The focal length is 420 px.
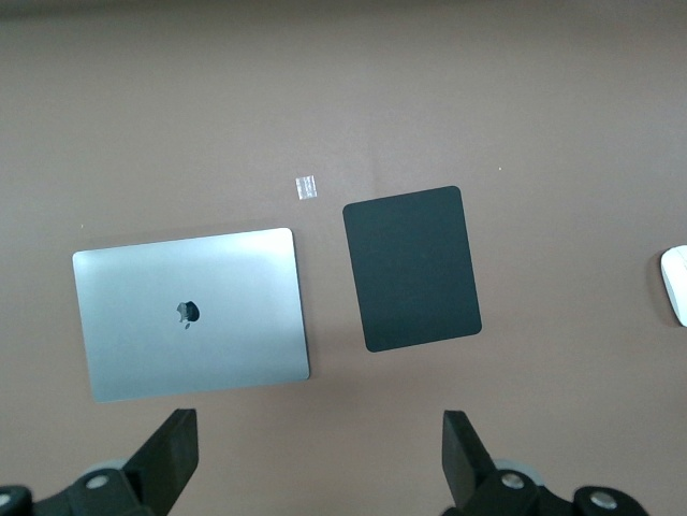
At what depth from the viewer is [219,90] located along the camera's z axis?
563 millimetres

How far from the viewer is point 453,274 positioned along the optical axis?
575 mm

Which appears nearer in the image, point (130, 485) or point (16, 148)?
point (130, 485)

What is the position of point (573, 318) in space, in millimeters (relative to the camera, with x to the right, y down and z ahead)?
(318, 78, 579)

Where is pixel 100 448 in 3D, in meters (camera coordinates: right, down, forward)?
(-0.353, 0.266, 0.590)

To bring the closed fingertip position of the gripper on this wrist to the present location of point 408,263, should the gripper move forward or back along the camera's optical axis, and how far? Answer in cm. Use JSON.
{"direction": "forward", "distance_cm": 41.1}

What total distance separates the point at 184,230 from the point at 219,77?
0.700ft

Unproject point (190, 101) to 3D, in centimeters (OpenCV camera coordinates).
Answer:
(-21.3, -21.9, 56.4)

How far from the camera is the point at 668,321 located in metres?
0.58

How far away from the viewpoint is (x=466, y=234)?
0.57m

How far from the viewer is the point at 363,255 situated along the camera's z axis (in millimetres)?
574

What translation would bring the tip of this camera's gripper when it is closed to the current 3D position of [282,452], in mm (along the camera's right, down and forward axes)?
(-81, 207, 426)

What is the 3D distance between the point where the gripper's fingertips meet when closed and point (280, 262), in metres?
0.41

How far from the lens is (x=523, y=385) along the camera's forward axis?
58.4cm

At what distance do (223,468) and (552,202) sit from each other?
59.4cm

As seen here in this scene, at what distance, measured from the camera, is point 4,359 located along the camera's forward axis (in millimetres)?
584

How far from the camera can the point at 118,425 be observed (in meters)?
0.59

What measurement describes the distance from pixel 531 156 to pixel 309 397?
454mm

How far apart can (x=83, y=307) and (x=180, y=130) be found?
27.9 cm

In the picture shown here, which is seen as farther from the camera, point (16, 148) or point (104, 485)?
point (16, 148)

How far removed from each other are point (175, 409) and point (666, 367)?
696mm

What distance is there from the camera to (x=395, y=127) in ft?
1.86

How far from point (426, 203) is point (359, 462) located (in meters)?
0.38

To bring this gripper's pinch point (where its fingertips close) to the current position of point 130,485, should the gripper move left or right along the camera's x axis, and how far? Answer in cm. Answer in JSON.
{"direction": "left", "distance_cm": 4.8}
